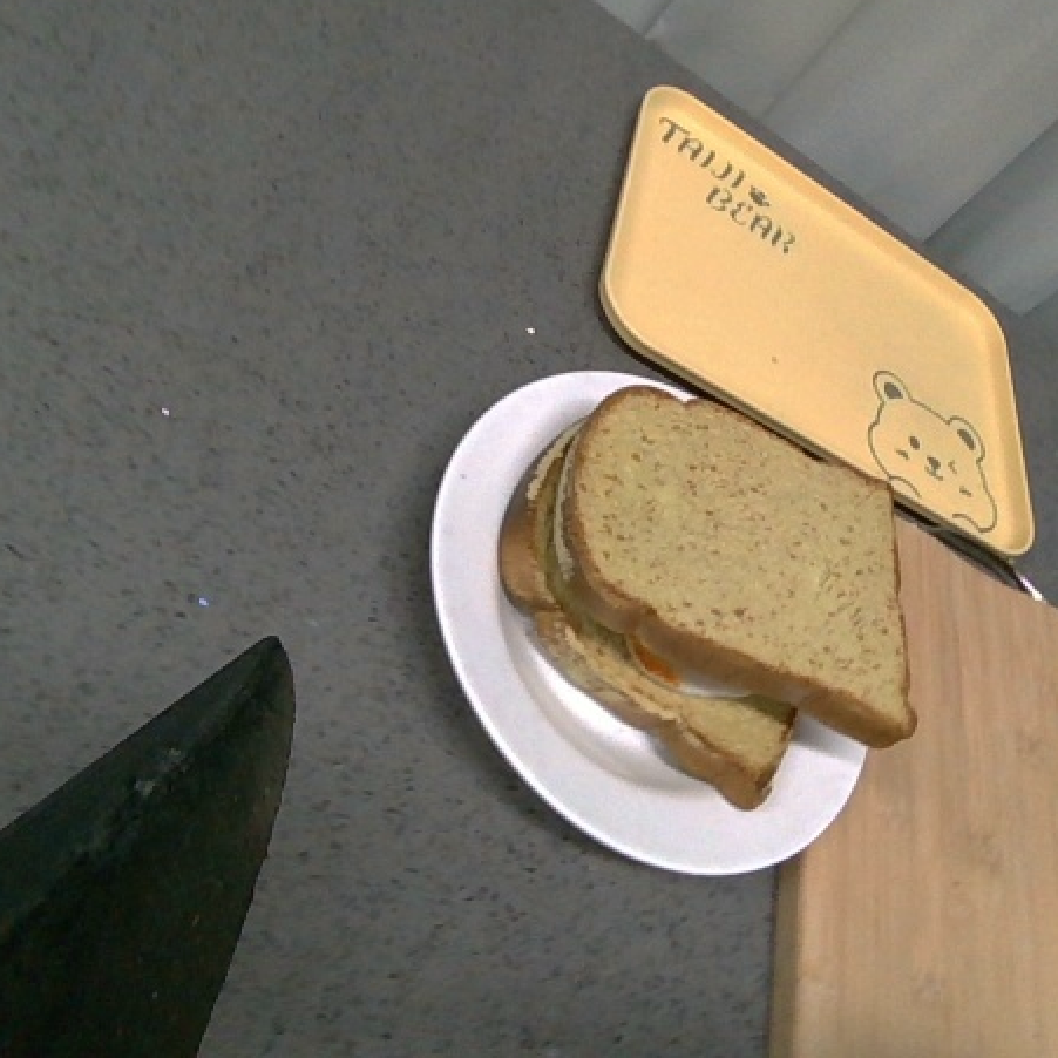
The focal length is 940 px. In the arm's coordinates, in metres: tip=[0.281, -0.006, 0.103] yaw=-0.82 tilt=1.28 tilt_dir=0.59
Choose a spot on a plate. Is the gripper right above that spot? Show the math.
Plate: pixel (601, 770)
Going straight down, the gripper lands at: (248, 1038)
Gap right in the picture ≈ 0.091 m
Gap up in the picture ≈ 0.086 m
Picture right, in the arm's axes = (cos(yaw), sin(yaw)) = (cos(-0.82), sin(-0.82)) = (0.682, -0.731)
Picture up, in the arm's axes = (-sin(yaw), cos(yaw)) = (0.731, 0.682)
Move = gap right × picture right + gap up × picture up = 0.091 × (0.682, -0.731) + 0.086 × (0.731, 0.682) = (0.125, -0.008) m
New position = tip + move = (0.281, -0.006) + (0.125, -0.008) = (0.406, -0.014) m
Distance to move = √(0.125² + (-0.008)²) = 0.125 m
Lined up (within 0.02 m)? 0.125 ≥ 0.02, so no
